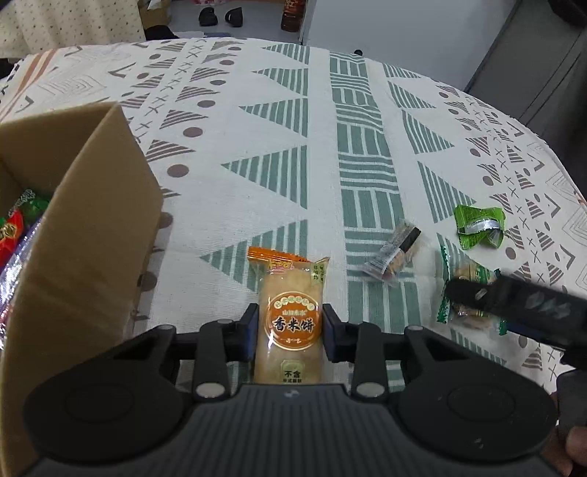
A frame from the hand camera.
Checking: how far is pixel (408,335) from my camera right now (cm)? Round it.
Roughly 9 cm.
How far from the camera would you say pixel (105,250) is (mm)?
Roughly 101 mm.
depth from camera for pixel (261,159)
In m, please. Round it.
Roughly 0.22 m.
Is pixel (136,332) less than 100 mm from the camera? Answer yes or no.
No.
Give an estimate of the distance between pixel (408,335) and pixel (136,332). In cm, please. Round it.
Roughly 15 cm.
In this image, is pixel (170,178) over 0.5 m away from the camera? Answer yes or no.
No.
